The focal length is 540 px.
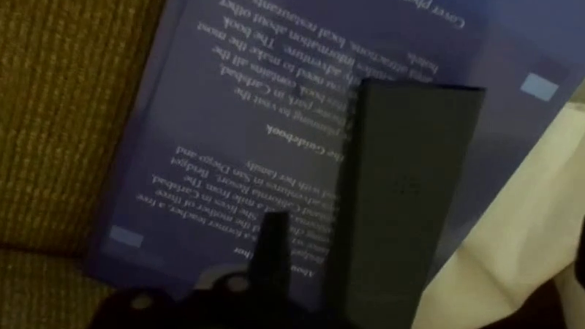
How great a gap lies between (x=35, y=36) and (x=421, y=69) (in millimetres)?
141

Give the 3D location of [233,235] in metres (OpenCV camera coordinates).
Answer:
(-0.025, 0.031, 0.236)

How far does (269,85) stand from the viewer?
0.663 ft

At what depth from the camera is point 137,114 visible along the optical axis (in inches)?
8.39

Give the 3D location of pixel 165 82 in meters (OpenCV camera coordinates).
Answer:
(-0.047, -0.030, 0.205)

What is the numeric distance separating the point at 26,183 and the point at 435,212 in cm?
17.2

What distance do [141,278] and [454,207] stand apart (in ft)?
0.47

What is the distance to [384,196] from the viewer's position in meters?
0.20

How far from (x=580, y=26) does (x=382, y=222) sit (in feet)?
0.34

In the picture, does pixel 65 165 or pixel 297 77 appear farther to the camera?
pixel 65 165

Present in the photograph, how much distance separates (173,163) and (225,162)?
0.02m

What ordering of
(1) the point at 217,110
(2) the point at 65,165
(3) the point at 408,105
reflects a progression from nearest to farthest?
(3) the point at 408,105 → (1) the point at 217,110 → (2) the point at 65,165

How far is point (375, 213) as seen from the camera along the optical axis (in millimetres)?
208

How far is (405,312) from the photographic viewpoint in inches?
9.29

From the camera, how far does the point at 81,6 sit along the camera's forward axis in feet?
0.65

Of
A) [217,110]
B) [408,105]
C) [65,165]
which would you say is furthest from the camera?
[65,165]

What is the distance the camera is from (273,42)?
194mm

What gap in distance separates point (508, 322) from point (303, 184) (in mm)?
174

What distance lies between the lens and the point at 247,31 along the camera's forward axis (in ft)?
0.63

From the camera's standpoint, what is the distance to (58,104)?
0.22 meters

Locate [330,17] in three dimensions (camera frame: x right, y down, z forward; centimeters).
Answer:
(1.3, -5.2, 19.0)

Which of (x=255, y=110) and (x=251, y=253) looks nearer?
(x=255, y=110)
